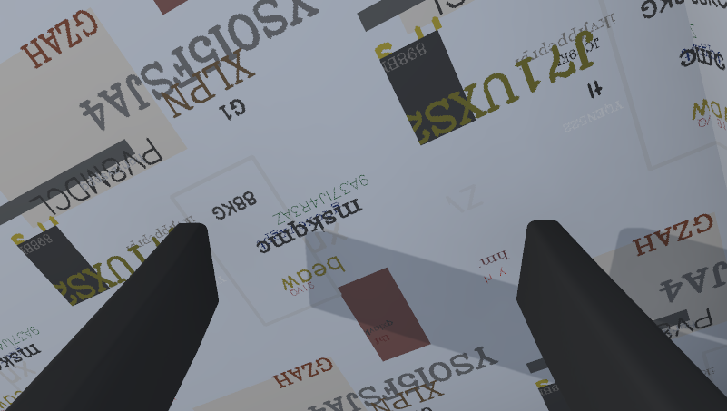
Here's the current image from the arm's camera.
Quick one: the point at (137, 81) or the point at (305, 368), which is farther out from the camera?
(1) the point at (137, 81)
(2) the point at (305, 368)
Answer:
(2)
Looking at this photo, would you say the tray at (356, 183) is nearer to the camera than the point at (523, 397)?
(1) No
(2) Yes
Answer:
(2)
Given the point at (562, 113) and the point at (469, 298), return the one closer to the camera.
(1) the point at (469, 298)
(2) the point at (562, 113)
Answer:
(2)
